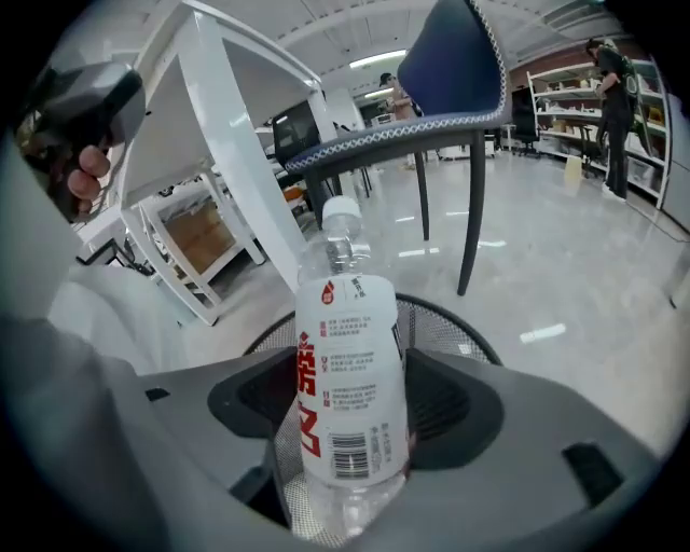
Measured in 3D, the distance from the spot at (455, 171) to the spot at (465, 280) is 205.2 cm.
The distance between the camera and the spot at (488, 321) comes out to 32.4 cm.
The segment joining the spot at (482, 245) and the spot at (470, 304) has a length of 30.5 cm.
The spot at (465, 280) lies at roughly 37.3 cm from the camera.
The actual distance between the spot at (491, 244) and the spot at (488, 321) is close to 36.1 cm.
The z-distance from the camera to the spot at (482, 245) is 52.7 cm.
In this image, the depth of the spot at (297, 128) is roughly 91.6 cm.
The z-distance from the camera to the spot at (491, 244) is 51.4 cm.
